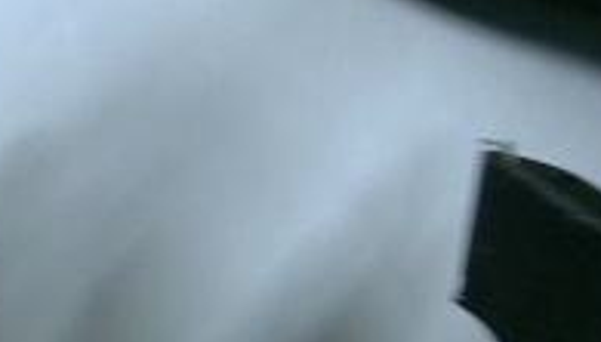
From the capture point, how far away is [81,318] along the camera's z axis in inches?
4.95

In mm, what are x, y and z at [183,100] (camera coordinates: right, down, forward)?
(-26, -16, 146)

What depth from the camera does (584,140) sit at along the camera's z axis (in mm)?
160

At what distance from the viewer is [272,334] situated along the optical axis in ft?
0.434

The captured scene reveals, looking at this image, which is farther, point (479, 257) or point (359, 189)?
point (359, 189)

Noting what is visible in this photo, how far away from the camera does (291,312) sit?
5.29 inches

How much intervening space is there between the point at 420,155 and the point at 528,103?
0.029 meters

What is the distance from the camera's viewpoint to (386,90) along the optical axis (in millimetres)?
156

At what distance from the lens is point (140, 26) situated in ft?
0.491

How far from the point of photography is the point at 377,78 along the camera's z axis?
156 mm

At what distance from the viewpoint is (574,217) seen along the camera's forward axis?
0.083 metres

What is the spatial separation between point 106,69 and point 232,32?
0.100ft

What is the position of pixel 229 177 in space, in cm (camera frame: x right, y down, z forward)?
(-1.5, 0.1, 14.1)

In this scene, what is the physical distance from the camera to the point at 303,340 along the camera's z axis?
0.436ft

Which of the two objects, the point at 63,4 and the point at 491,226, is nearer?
the point at 491,226

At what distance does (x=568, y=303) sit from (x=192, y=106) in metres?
0.086

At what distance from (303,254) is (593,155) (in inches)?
2.67

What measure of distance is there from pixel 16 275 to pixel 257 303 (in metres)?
0.048

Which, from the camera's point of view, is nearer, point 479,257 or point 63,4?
point 479,257

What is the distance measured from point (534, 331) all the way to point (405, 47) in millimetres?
85

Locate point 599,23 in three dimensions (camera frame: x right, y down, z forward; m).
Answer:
(0.063, -0.032, 0.158)
